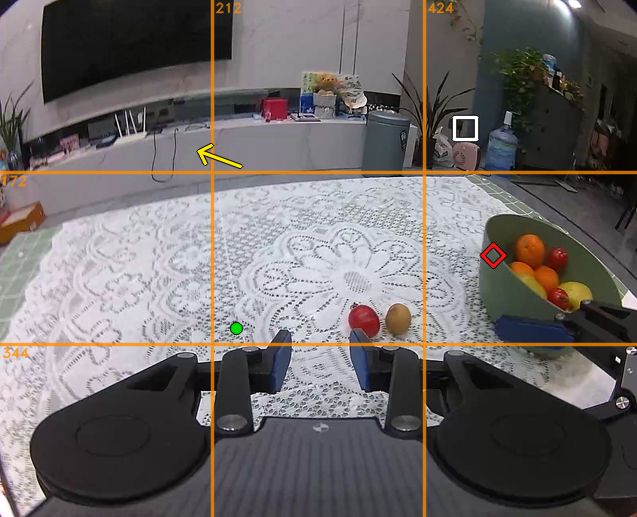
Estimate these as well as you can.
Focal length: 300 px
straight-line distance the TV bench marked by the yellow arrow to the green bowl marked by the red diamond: 1.568 m.
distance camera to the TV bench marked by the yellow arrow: 1.439 m.
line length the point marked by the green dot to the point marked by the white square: 2.647 m.
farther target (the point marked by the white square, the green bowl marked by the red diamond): The point marked by the white square.
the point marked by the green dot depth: 0.266 m.
